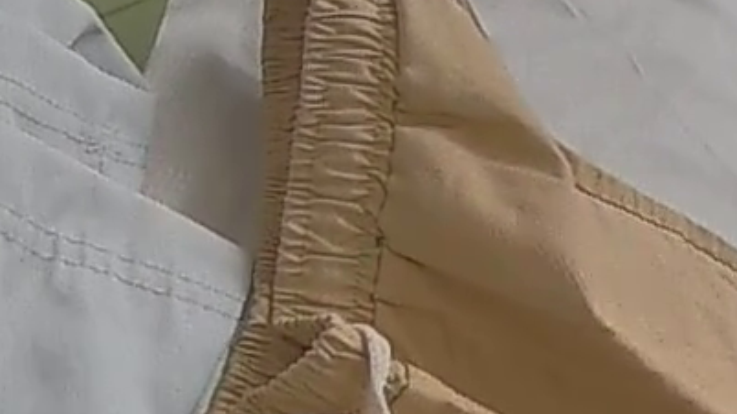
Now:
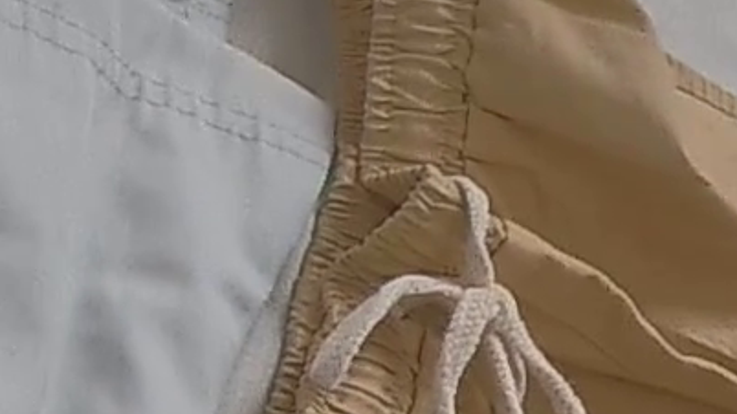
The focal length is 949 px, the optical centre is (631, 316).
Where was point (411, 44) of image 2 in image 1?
[326, 190]
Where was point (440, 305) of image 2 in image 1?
out of view
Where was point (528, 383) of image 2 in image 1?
out of view
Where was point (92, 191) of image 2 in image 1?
out of view
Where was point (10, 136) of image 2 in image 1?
out of view
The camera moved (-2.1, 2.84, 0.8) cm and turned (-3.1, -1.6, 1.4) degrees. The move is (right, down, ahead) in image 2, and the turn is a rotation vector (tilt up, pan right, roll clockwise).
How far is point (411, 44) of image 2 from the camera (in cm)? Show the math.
Same point in image 1: (326, 190)
Lens distortion: too large to triangulate
Estimated depth ≈ 25.3 cm
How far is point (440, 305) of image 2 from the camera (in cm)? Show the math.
Same point in image 1: out of view, so can't triangulate
Estimated depth ≈ 22.8 cm
